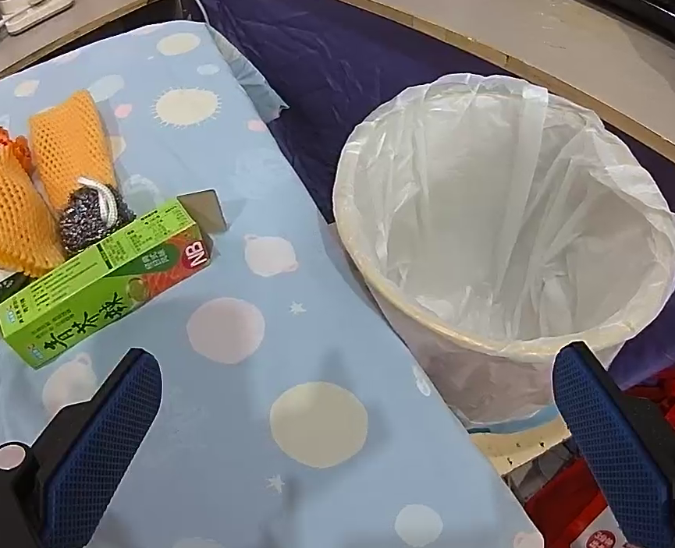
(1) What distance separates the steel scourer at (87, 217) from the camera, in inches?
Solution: approximately 11.1 in
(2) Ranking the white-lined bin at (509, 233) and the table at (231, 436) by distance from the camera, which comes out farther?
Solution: the white-lined bin
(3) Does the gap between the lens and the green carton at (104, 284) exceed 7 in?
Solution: yep
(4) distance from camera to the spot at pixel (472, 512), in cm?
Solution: approximately 23.4 cm
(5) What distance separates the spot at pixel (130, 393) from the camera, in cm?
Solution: approximately 9.8 cm
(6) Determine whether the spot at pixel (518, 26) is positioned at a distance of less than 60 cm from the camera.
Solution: yep
